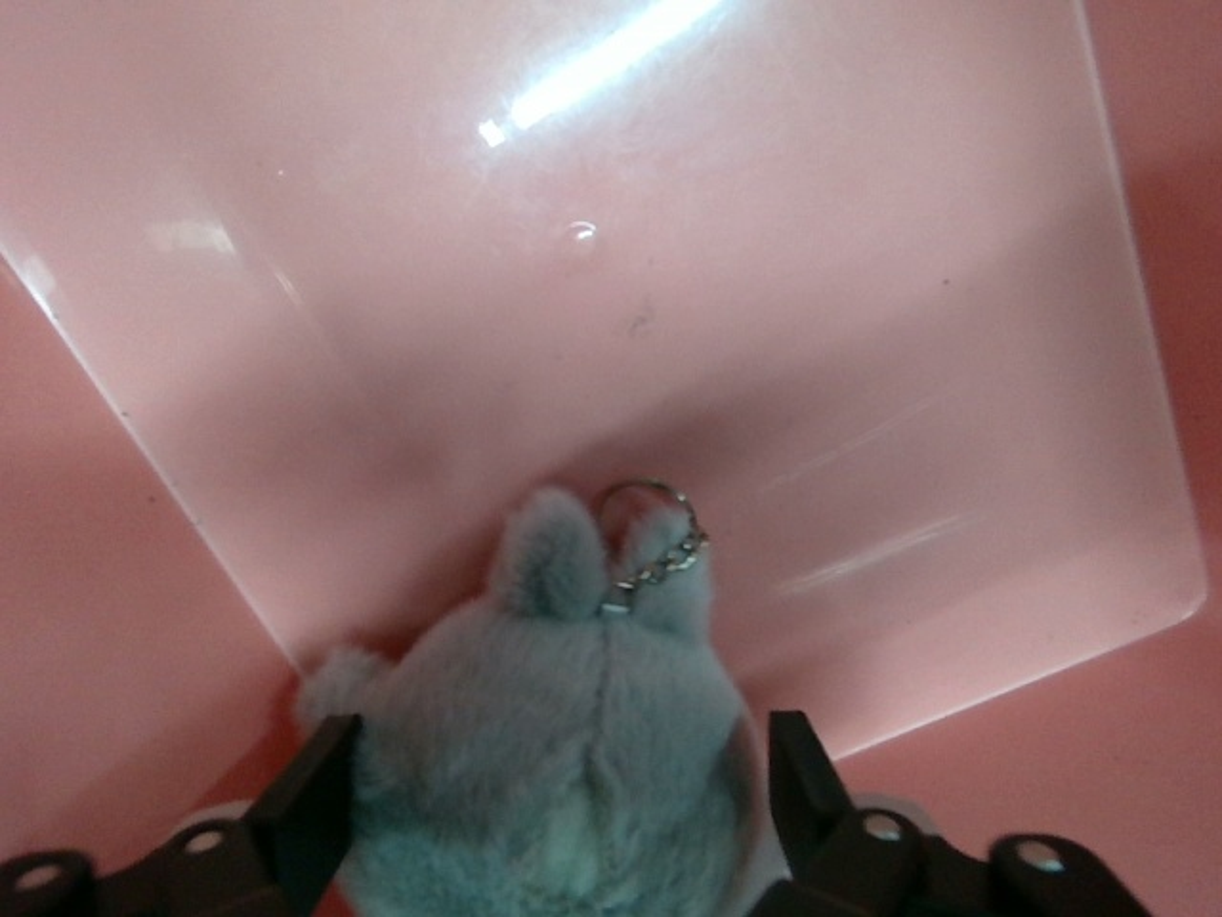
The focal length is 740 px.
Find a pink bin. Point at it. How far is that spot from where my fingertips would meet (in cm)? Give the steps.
Where the fingertips would meet: pixel (566, 730), depth: about 16.4 cm
Pink bin: pixel (667, 289), depth: about 15.9 cm
Forward = object depth - fingertip depth = 15.9 - 16.4 = -0.5 cm
Right of the fingertips: about 2.2 cm
Down from the fingertips: about -9.7 cm
Distance = sqrt(forward^2 + right^2 + down^2) = sqrt((-0.5)^2 + 2.2^2 + (-9.7)^2) = 10.0 cm
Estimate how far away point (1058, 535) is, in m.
0.183
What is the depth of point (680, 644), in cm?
15.4
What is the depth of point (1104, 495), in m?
0.180
